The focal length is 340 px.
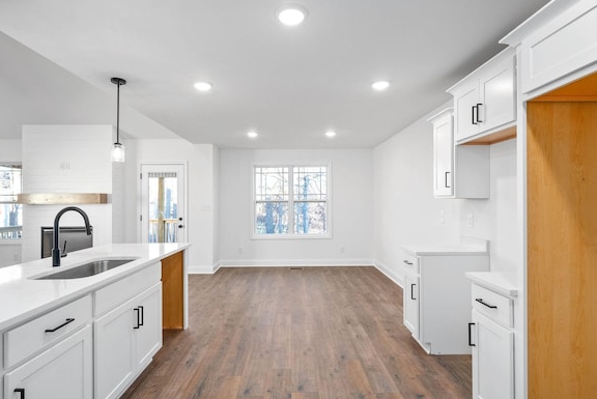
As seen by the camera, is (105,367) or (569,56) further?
(105,367)

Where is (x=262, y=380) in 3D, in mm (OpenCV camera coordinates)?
(-267, 1352, 2528)

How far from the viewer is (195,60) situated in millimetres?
2588

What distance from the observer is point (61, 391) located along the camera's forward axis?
1.59 meters

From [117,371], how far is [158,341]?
74 centimetres

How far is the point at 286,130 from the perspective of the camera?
206 inches

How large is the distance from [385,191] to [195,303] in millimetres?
3781

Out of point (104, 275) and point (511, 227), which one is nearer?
point (104, 275)

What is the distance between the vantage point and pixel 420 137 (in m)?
4.61

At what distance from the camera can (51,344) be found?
1525mm

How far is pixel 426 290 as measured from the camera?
2996 millimetres

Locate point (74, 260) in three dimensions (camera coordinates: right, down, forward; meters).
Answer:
(-1.69, 0.46, 2.53)

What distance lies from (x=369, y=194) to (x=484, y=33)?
5055 mm

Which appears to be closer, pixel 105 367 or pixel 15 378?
pixel 15 378

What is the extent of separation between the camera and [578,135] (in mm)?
1713

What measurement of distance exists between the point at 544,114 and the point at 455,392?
190 cm

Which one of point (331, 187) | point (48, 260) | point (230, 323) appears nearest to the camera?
point (48, 260)

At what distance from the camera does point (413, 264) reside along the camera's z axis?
3.17m

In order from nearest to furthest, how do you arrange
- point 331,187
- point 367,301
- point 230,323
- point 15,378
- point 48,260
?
point 15,378 → point 48,260 → point 230,323 → point 367,301 → point 331,187

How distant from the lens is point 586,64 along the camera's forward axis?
4.46 feet

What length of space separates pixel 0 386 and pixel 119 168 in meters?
5.69

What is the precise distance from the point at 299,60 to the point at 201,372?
2.54m

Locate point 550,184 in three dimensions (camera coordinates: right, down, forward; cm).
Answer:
(126, -7, 171)
